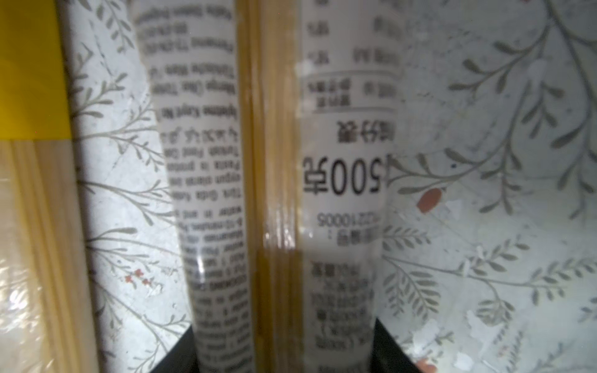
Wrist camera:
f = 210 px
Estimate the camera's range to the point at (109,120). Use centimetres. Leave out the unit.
8.5
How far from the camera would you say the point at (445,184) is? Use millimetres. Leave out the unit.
84
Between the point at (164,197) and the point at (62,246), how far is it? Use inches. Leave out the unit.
1.7
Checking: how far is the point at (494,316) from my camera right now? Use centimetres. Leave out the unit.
9.4
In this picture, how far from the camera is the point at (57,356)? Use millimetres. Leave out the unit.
86
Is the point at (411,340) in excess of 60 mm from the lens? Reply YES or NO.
YES
